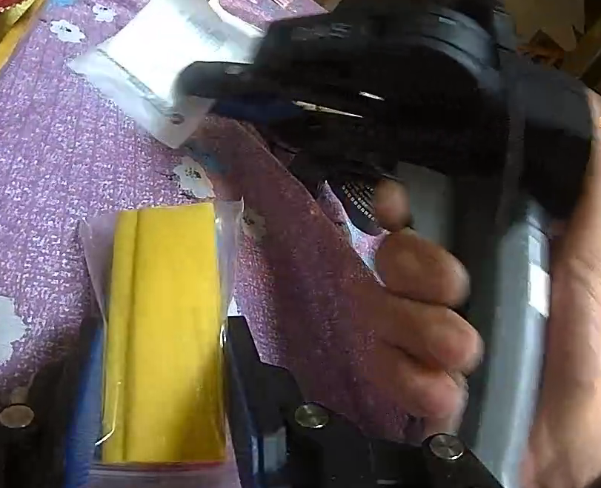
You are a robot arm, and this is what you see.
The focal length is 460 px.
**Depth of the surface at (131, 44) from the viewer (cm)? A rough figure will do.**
21 centimeters

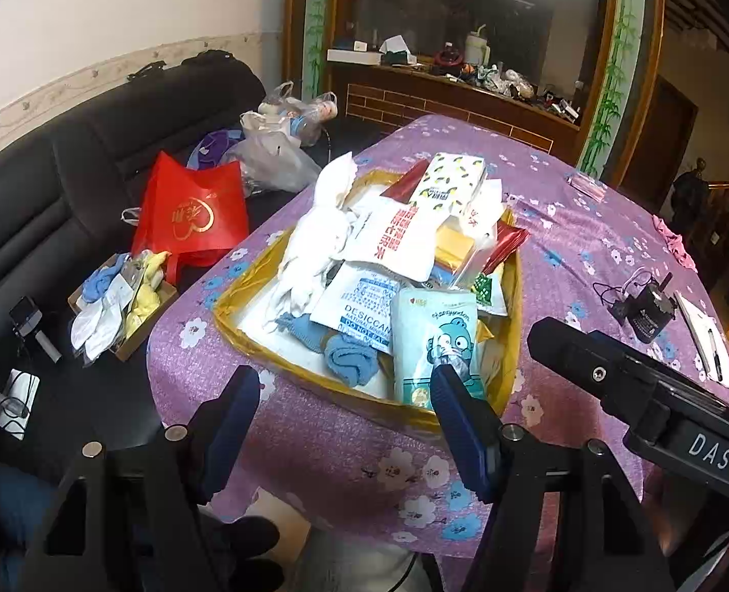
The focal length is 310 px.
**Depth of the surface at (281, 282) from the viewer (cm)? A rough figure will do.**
22 centimeters

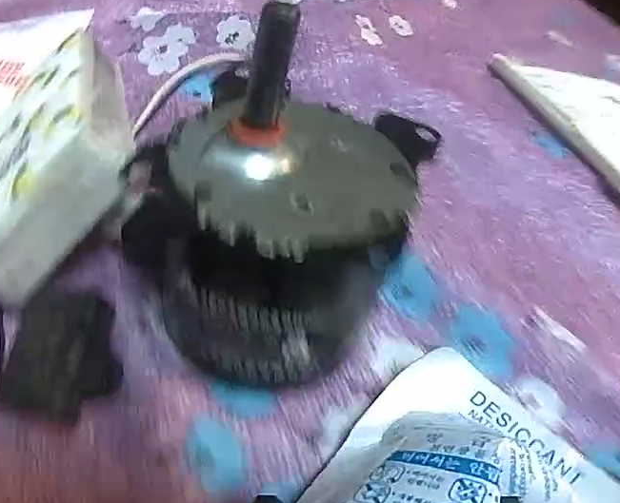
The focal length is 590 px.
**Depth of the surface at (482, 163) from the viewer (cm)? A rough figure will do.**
22 centimeters

